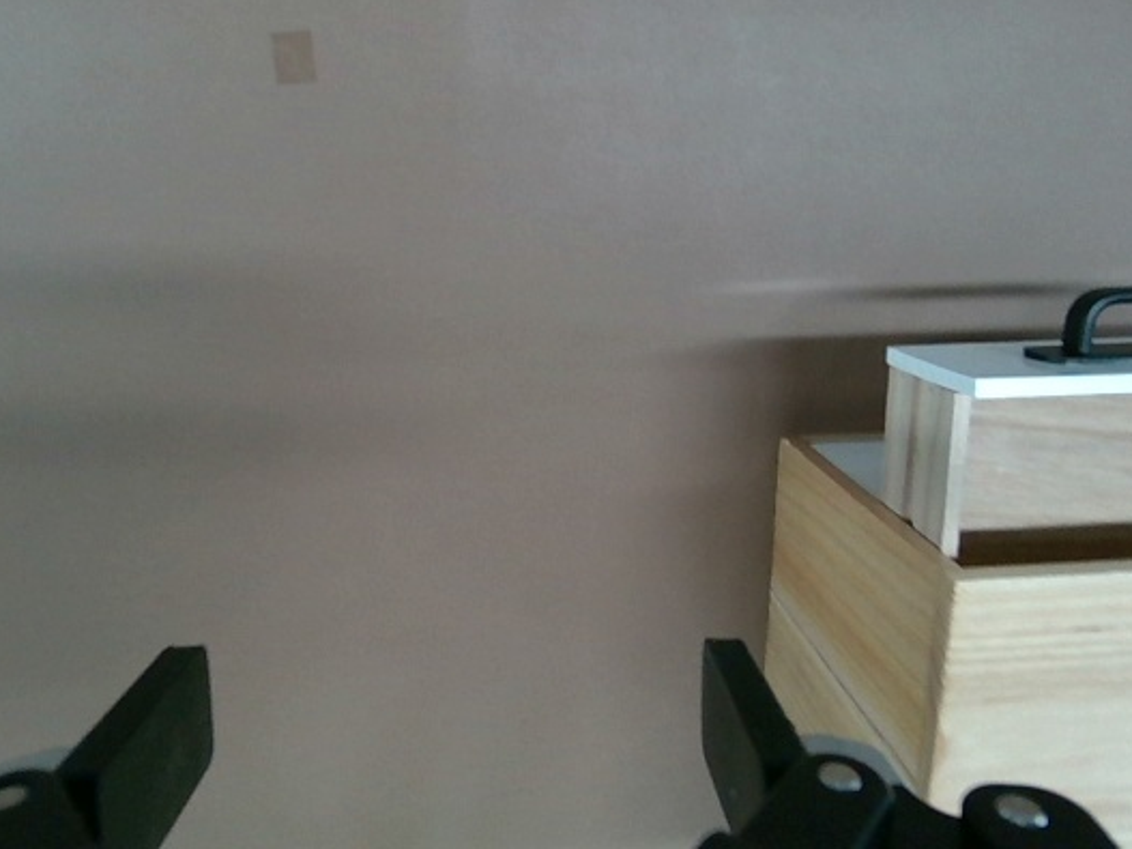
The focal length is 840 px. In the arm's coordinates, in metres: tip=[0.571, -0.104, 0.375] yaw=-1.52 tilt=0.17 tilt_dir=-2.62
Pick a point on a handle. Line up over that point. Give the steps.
Handle: pixel (1081, 317)
Where the gripper would land: (451, 302)
Offset right in the image ≈ 0.304 m
Offset up in the image ≈ 0.013 m
Image right, in the arm's axes = (cos(yaw), sin(yaw)) = (cos(-1.52), sin(-1.52)) = (0.051, -0.999)
Image up, in the arm's axes = (-sin(yaw), cos(yaw)) = (0.999, 0.051)
Move = offset right · image right + offset up · image up = 0.304 · (0.051, -0.999) + 0.013 · (0.999, 0.051) = (0.028, -0.303) m
Target = tip + move = (0.571, -0.104) + (0.028, -0.303) = (0.599, -0.407) m
Length of the move = √(0.028² + (-0.303)²) = 0.304 m
Lined up already (within 0.02 m)? 0.304 ≥ 0.02, so no
